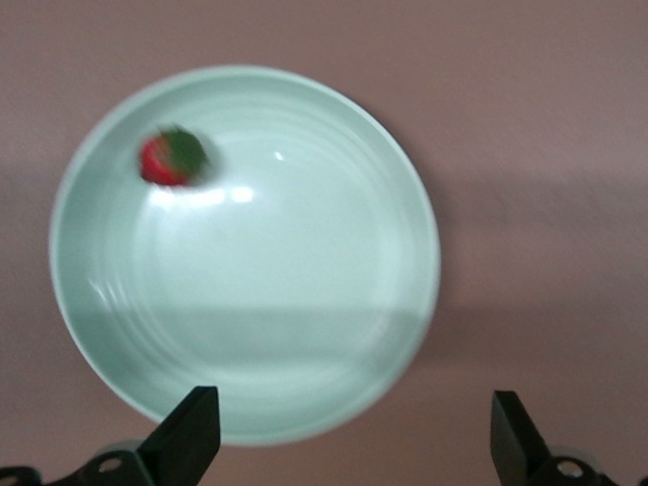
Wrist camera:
Would the gripper have to move left or right to meet the pale mint-green plate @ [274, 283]?
Answer:
left
pointing at the small red strawberry: required horizontal and vertical move
Answer in cm.
Answer:
left 9.6 cm / up 9.8 cm
How far does the arm still need to advance before the fingertips are even with the small red strawberry (cm)?
Answer:
~7.4 cm
would 5 cm of forward travel leave the gripper short of the pale mint-green plate
Answer:
yes
